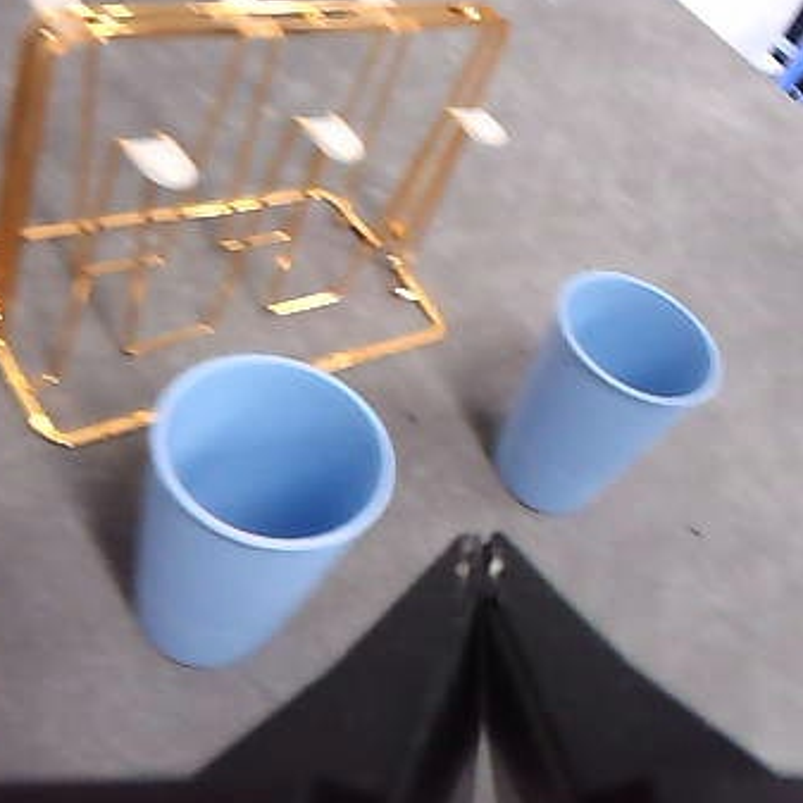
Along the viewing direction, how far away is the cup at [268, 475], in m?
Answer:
~0.425 m.
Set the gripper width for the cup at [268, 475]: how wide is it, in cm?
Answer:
~7.7 cm.
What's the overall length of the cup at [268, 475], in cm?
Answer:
~11.1 cm.
